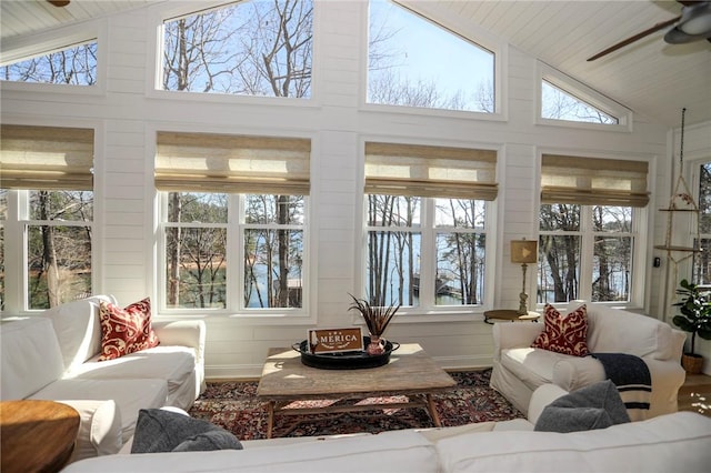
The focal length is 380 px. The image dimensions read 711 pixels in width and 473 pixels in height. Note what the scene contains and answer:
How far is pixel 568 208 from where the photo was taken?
4.54 metres

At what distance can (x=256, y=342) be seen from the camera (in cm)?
386

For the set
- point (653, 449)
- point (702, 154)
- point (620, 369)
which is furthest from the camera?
point (702, 154)

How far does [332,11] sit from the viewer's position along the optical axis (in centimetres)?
387

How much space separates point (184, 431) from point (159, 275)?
9.60ft

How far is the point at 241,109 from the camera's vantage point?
3773mm

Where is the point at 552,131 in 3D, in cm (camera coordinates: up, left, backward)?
(121, -228, -434)

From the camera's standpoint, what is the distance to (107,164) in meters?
3.62

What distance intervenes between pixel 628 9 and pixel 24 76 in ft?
18.0

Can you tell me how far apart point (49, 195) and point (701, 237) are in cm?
705

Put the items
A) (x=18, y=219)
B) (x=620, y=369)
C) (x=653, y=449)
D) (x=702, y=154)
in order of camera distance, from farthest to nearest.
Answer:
(x=702, y=154), (x=18, y=219), (x=620, y=369), (x=653, y=449)

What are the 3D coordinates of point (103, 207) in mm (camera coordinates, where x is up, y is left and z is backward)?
(284, 2425, -3621)

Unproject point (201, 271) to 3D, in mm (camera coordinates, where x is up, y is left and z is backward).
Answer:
(-361, 1588, -3879)

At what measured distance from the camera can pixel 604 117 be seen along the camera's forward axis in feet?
15.0

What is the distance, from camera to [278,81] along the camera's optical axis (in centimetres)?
394

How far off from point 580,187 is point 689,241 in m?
1.48

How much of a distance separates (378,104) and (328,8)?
109 cm

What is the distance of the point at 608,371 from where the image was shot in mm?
2449

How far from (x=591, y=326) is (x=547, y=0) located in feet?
9.79

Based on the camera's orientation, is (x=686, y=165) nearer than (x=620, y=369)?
No

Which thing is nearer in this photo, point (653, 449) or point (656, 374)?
point (653, 449)

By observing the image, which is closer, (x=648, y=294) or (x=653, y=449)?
(x=653, y=449)

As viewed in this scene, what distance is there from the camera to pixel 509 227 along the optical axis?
4.30 metres
